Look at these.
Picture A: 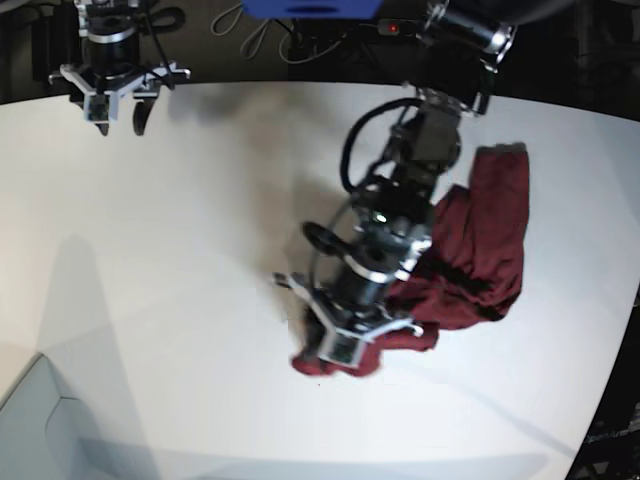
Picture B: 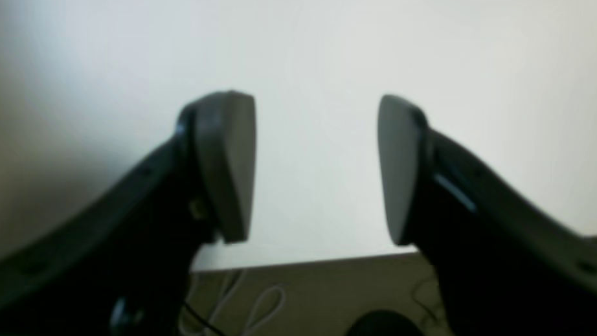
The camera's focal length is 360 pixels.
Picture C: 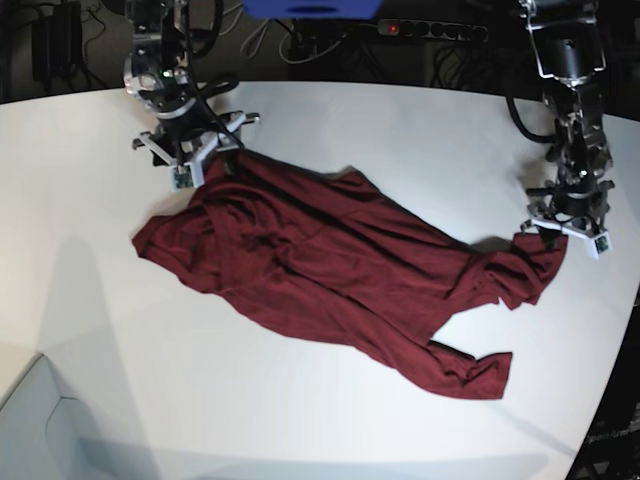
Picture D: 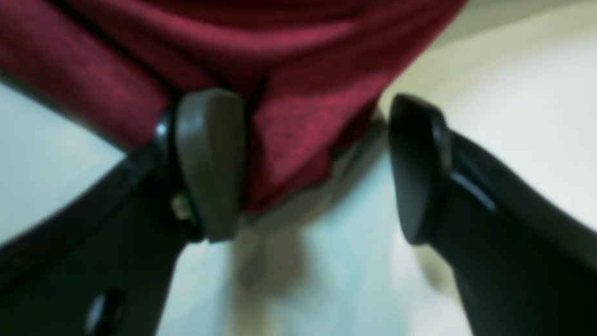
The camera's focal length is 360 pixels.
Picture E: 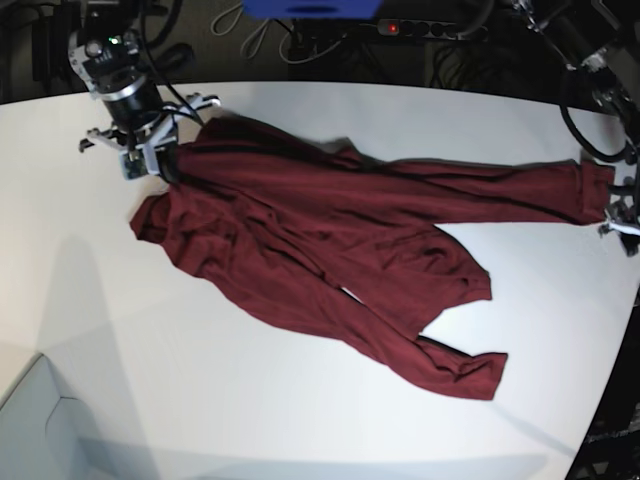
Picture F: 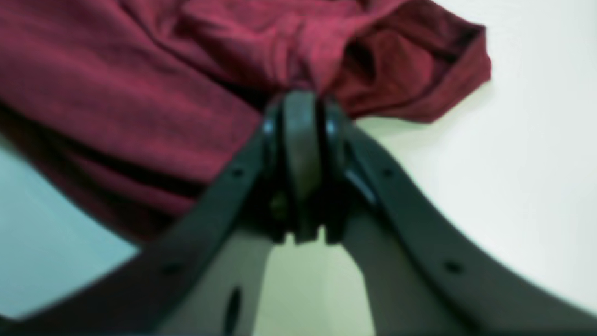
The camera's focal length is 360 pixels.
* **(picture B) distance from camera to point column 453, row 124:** 20.8 cm
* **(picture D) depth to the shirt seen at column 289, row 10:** 12.2 cm
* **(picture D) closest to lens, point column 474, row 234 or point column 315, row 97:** point column 474, row 234
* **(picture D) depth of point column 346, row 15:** 12.1 cm
